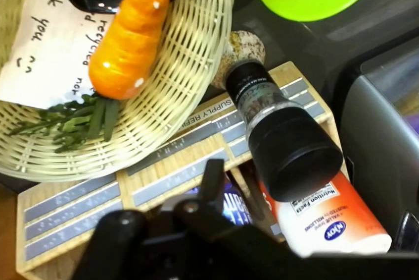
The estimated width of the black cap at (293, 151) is 0.055 m.
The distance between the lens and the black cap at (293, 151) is 0.237 m.
